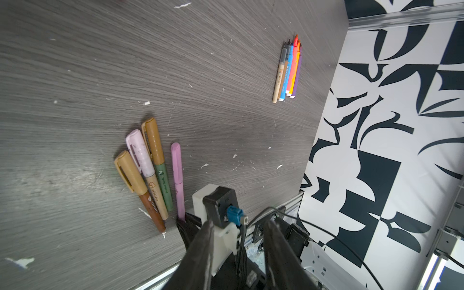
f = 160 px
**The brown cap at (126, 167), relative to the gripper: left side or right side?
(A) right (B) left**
B

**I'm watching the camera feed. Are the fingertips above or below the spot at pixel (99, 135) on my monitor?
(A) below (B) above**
A

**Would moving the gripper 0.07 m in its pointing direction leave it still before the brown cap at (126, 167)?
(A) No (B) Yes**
B

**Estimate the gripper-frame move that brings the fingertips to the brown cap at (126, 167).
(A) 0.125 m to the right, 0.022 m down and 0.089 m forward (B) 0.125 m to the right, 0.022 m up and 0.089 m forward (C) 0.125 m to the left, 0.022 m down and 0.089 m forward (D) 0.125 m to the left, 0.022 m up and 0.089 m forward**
C

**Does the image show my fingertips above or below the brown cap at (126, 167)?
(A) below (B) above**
A

